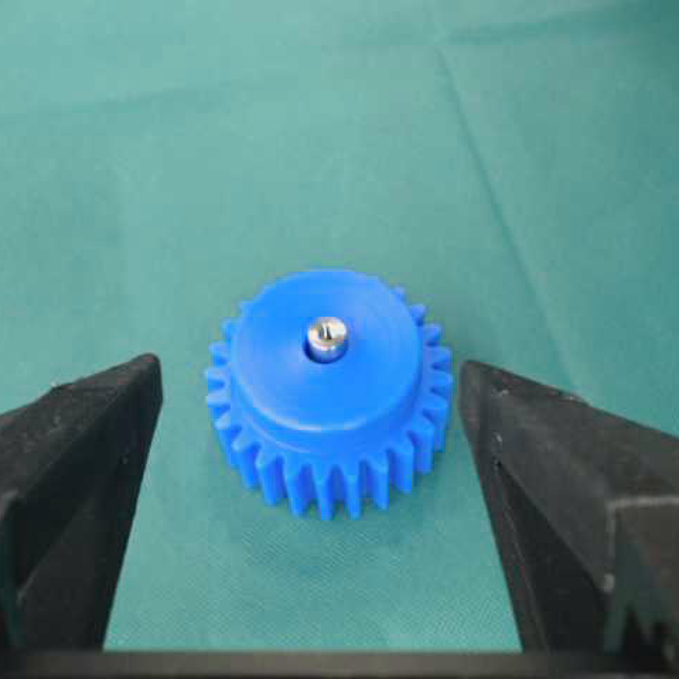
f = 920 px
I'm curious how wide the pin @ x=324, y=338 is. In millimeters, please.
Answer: 13
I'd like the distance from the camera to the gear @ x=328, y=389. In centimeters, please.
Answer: 27
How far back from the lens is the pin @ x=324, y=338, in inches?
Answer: 11
